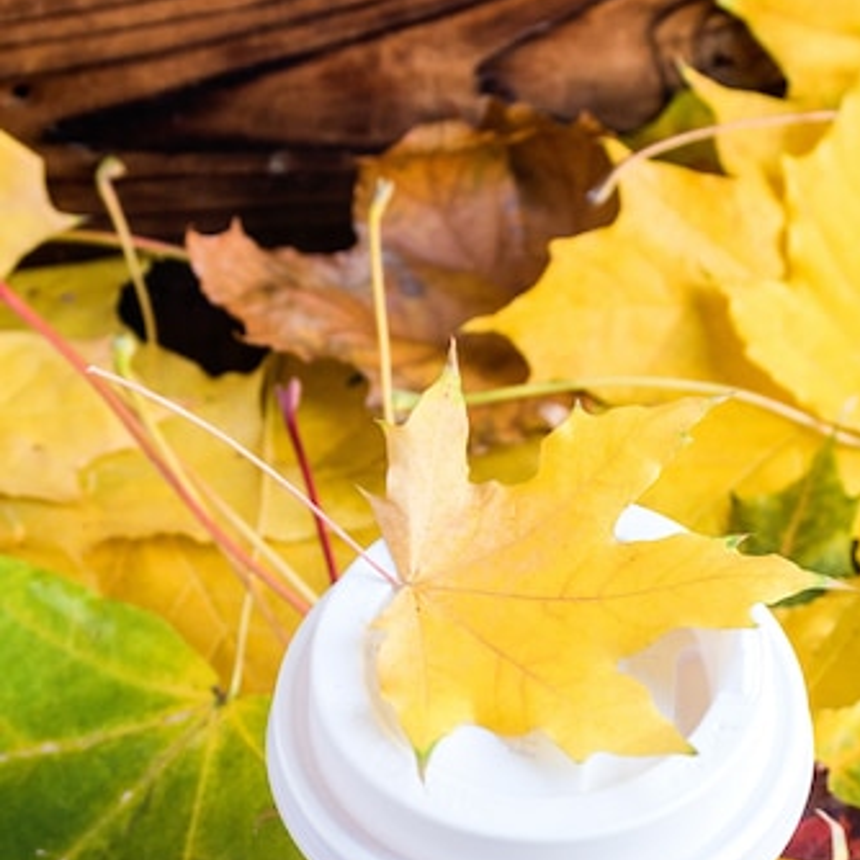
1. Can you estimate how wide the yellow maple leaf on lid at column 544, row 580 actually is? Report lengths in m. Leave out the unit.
0.069
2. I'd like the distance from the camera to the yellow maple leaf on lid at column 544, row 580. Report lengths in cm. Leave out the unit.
43.7
